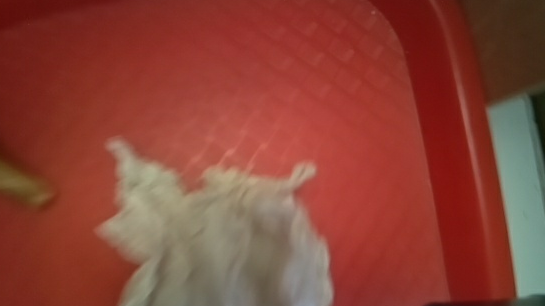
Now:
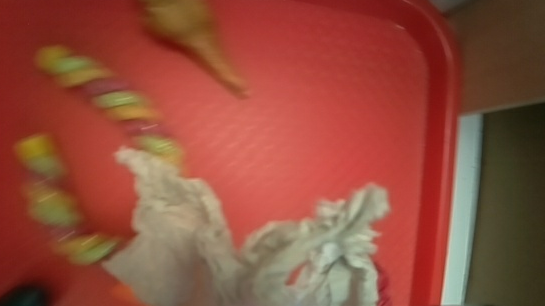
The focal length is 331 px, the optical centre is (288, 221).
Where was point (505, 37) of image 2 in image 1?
out of view
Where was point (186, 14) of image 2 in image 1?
out of view
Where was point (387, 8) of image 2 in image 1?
out of view
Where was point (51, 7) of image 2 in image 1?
out of view
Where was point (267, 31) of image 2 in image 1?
[47, 74]
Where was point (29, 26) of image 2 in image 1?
out of view
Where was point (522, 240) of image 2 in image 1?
out of view
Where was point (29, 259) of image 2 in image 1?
out of view
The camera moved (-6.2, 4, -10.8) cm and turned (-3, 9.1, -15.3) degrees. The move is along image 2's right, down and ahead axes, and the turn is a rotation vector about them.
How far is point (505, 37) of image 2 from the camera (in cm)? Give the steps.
Same point in image 1: out of view, so can't triangulate
Depth: about 19.2 cm
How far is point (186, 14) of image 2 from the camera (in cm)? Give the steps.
Same point in image 1: out of view, so can't triangulate
Depth: about 15.8 cm
